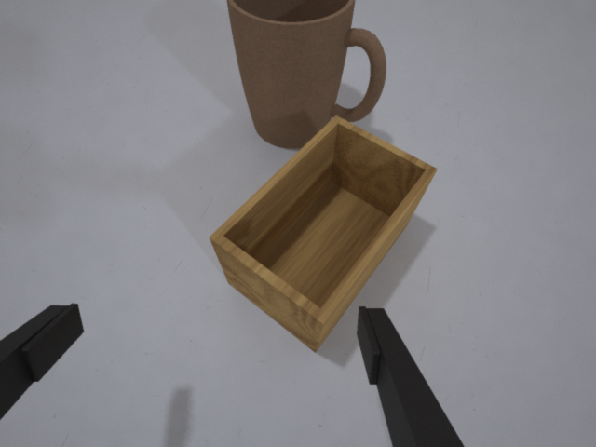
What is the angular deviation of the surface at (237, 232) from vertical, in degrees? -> 0°
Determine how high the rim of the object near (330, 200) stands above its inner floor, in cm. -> 5.5 cm
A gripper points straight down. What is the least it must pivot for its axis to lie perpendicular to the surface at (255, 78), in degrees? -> 87°
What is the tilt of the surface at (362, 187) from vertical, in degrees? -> 0°
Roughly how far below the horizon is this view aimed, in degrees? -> 59°
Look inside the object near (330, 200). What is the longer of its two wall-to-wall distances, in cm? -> 9.7 cm
